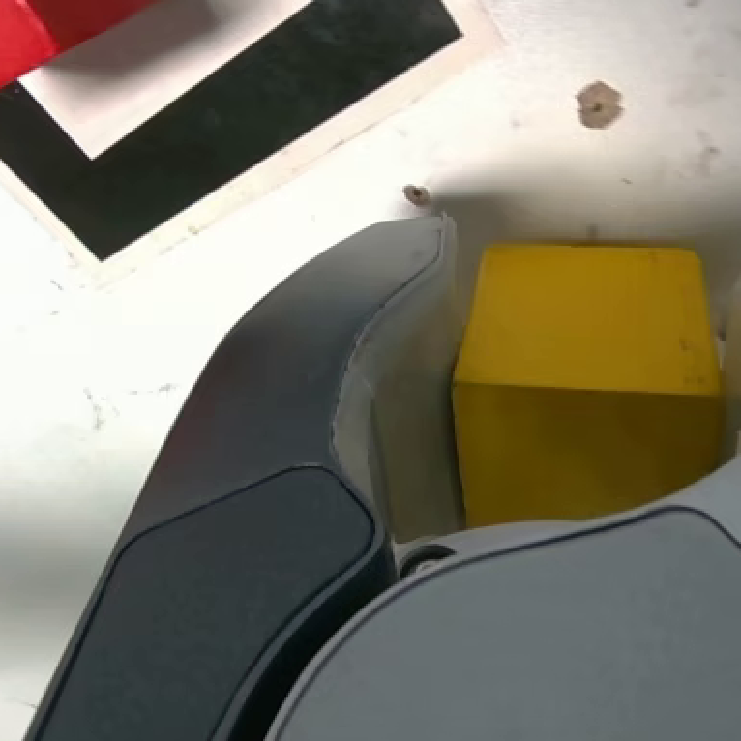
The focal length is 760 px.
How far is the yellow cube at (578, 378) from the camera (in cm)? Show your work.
Real size ≈ 3.8 cm
Opposite edges: (454, 388), (716, 368)
Apparent size = √((716 − 454)² + (388 − 368)²) = 263 px
Distance = focal length × real size / apparent size = 760 × 3.8 / 263 = 11.0 cm
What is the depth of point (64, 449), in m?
0.21
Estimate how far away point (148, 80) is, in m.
0.14
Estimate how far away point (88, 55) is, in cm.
14.1
